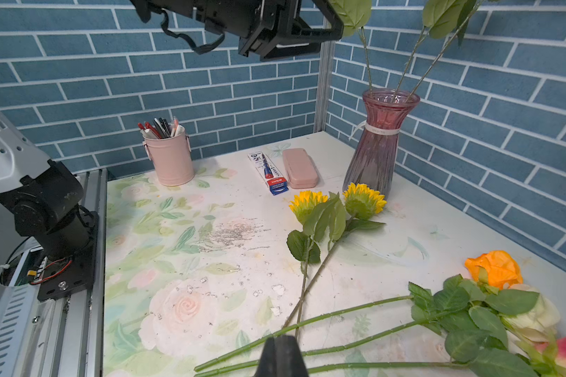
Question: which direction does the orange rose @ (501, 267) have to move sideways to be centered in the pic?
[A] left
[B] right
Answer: A

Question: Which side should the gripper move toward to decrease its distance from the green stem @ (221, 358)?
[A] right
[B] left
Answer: B

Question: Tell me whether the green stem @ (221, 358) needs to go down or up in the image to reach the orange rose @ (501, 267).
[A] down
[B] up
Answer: B

